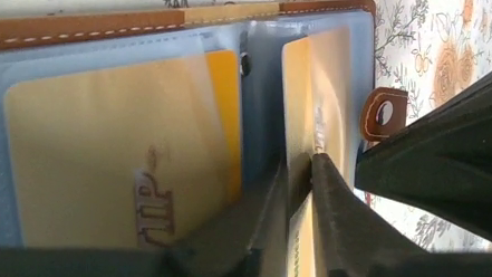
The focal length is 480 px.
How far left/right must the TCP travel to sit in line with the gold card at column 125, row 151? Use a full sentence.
The arm's lateral step to align the jaws with the gold card at column 125, row 151 is 3.3 centimeters left.
